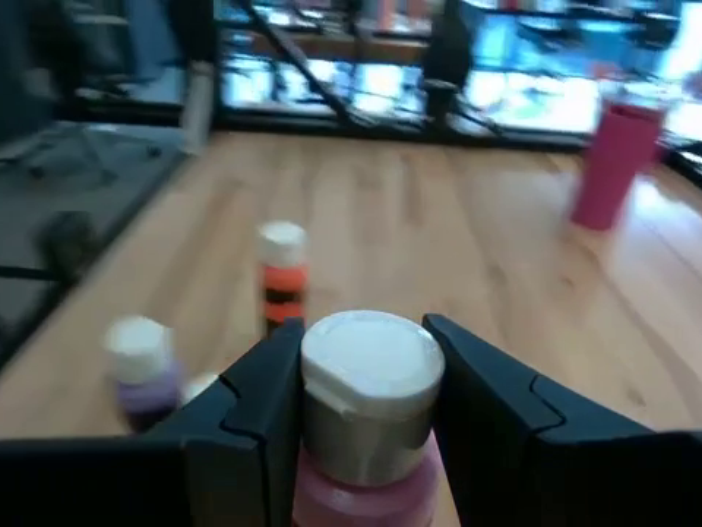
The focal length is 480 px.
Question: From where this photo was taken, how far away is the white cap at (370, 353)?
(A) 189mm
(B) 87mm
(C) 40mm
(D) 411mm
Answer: (B) 87mm

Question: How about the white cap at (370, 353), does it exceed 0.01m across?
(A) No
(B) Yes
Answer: (B) Yes

